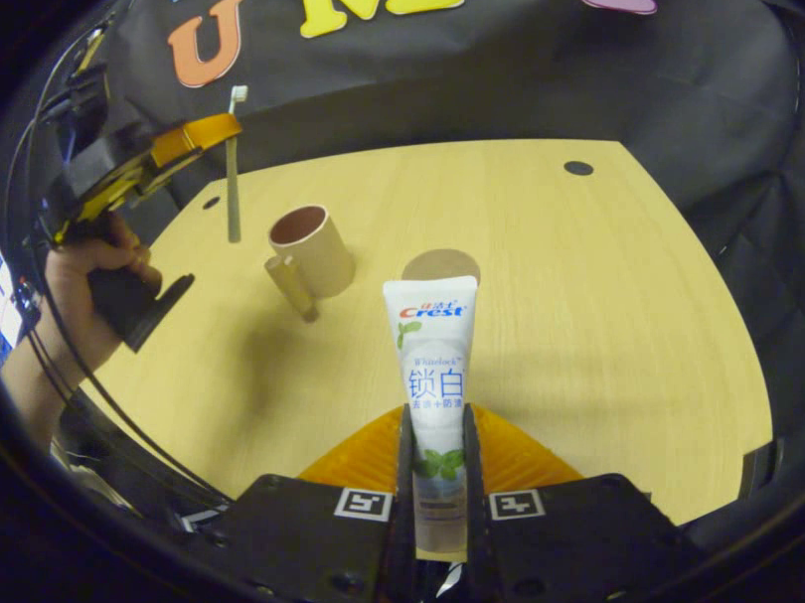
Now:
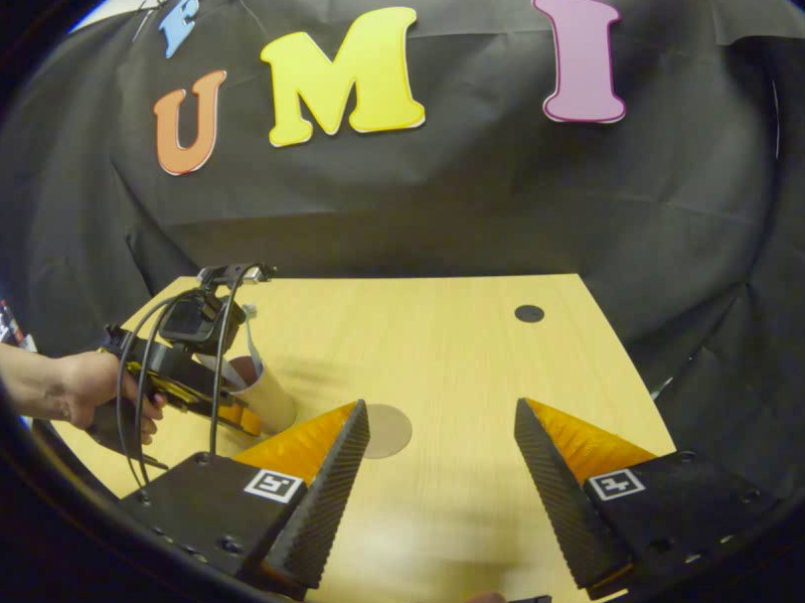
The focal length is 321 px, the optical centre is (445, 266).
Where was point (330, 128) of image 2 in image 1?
[366, 14]
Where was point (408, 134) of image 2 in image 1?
[448, 13]
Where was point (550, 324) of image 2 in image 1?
[600, 178]
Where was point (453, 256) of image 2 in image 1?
[498, 124]
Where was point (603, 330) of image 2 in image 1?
[651, 191]
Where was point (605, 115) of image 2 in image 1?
[639, 8]
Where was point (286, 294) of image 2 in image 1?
[331, 160]
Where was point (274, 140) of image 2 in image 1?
[306, 32]
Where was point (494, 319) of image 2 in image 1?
[545, 172]
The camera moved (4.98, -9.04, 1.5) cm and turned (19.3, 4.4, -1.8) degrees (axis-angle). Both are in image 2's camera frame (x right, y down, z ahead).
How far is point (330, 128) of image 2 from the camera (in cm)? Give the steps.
Same point in image 1: (366, 14)
Lens distortion: too large to triangulate
Depth ≈ 55.0 cm
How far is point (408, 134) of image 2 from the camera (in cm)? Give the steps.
Same point in image 1: (448, 13)
Lens distortion: too large to triangulate
Depth ≈ 54.5 cm
